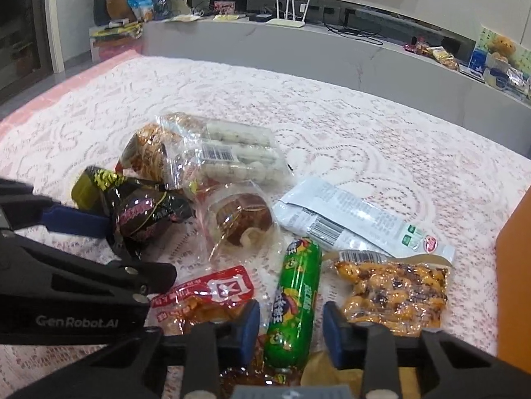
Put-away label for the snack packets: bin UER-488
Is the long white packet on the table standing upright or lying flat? Lying flat
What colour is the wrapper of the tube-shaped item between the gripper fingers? Mostly green
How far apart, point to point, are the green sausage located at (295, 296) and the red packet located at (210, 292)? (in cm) 5.2 centimetres
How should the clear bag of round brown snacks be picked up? Gently, without crushing the contents
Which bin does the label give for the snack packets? UER-488
